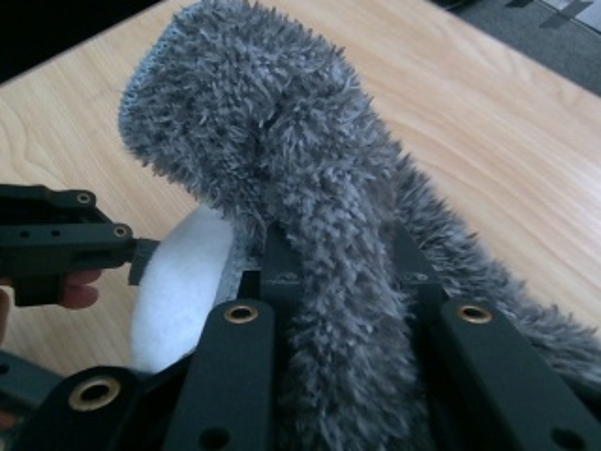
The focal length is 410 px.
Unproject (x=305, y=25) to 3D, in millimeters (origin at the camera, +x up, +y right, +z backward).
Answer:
(179, 4, -364)

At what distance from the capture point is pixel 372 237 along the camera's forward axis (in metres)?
0.081

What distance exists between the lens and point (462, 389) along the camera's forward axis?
6.0 centimetres

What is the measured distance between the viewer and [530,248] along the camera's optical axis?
0.250 m

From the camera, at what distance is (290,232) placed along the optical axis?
0.088 metres

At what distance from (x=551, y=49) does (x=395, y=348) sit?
1.477 metres

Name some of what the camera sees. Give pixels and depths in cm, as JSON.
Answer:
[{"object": "shaggy grey plush strip", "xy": [307, 215], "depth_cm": 8.4}]

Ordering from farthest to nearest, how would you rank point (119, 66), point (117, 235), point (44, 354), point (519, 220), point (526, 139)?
1. point (119, 66)
2. point (526, 139)
3. point (519, 220)
4. point (44, 354)
5. point (117, 235)

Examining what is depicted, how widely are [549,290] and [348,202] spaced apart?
20.9 cm

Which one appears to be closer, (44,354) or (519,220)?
(44,354)

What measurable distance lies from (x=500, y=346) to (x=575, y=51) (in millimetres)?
1501

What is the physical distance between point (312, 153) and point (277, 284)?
0.030 meters

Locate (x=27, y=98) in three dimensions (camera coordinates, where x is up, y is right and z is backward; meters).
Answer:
(0.106, -0.229, -0.338)

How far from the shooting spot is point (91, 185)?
11.50 inches

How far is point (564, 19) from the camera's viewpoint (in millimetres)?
1283

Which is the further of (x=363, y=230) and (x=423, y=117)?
(x=423, y=117)

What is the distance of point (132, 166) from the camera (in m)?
0.298

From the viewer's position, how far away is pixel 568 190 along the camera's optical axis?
0.268 m
